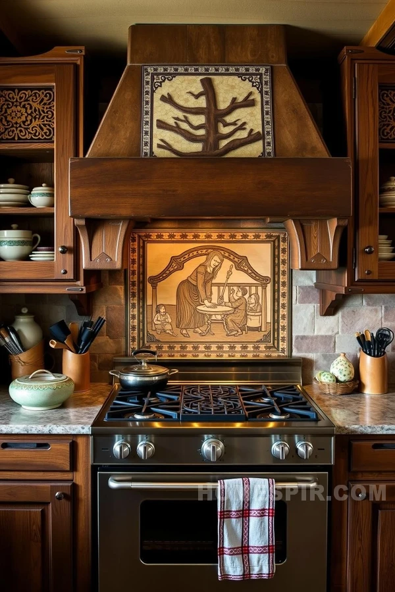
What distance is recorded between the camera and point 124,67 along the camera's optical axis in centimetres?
258

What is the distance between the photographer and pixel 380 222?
96.6 inches

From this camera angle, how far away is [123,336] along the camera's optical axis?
2.60 m

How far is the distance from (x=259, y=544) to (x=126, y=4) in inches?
85.6

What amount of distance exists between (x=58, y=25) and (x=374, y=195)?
5.18ft

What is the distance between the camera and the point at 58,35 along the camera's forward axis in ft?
7.55

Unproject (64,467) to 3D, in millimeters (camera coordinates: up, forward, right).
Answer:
(-669, 1943, -520)

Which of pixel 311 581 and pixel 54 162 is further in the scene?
pixel 54 162

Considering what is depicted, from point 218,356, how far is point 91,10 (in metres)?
1.68

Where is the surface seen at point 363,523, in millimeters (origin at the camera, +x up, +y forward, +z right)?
(-887, 1938, 644)

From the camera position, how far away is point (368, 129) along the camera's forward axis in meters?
2.16

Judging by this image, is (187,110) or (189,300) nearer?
(187,110)

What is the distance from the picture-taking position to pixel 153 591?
190 cm

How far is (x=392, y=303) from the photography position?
2590mm

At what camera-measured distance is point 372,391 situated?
2424mm

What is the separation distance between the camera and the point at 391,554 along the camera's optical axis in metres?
1.94

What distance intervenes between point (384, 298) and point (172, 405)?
1254 millimetres

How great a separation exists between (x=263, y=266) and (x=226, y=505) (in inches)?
47.5

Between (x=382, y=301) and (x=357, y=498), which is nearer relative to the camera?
(x=357, y=498)

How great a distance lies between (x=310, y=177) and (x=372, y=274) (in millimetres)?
518

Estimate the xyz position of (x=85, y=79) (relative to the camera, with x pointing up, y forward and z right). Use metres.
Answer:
(0.97, 2.23, -0.50)
